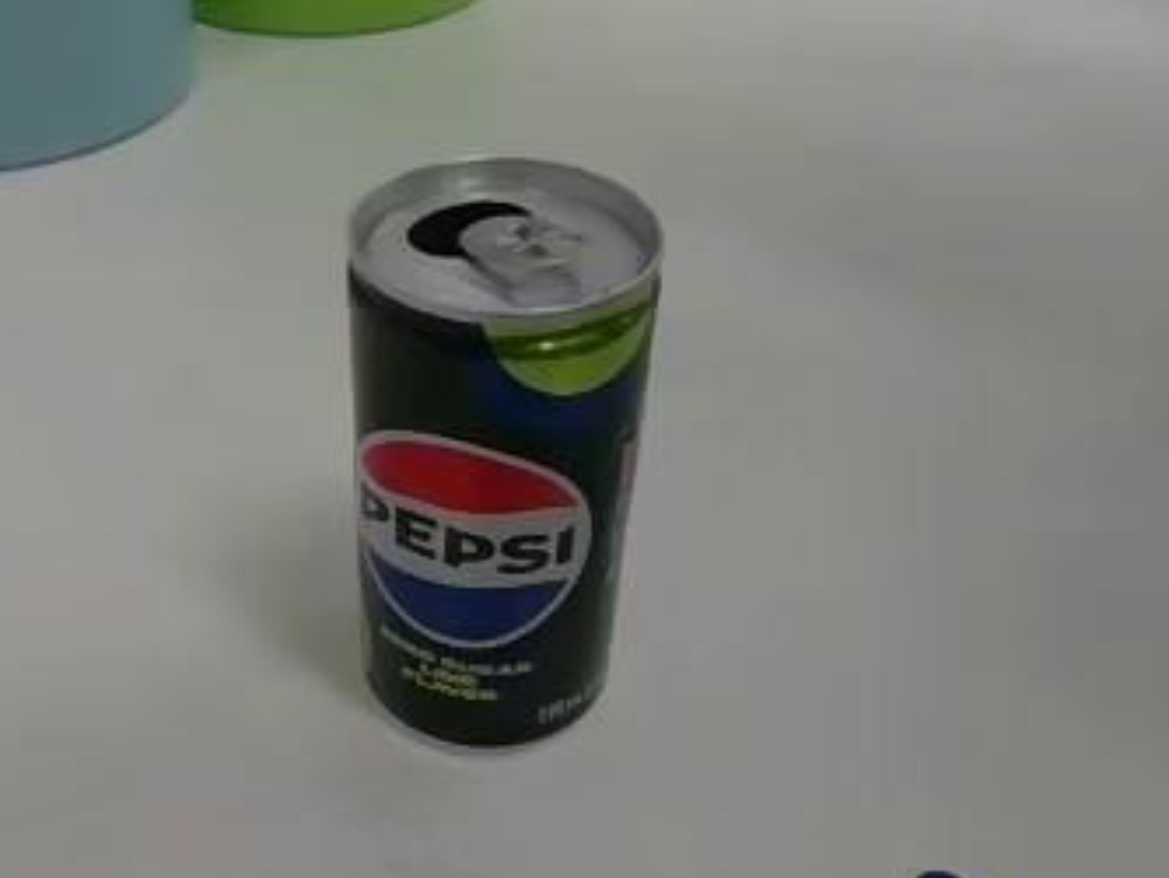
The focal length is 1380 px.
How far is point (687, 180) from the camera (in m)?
0.463
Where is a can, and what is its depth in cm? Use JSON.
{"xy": [502, 452], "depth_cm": 22.6}
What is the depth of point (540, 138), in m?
0.487
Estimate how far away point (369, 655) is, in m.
0.281
